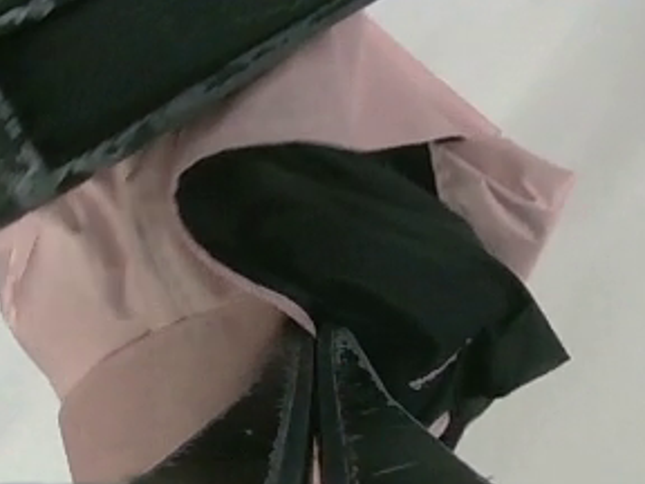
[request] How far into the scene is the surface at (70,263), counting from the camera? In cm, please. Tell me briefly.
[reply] 15.1 cm from the camera.
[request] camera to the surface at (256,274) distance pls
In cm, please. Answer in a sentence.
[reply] It's roughly 14.0 cm from the lens.
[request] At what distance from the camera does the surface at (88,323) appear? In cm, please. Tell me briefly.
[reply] 15.3 cm.
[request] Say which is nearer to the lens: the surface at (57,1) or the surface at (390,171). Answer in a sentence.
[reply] Pretty sure it's the surface at (57,1).
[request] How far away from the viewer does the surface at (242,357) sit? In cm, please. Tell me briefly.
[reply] 14.5 cm or so.
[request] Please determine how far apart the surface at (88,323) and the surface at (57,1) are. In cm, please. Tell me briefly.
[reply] About 5.5 cm, straight-line.
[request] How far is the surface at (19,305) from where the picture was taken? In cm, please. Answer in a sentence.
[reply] It's about 15.9 cm away.
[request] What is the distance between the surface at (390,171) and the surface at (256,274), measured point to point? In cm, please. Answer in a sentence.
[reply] I get 3.5 cm.
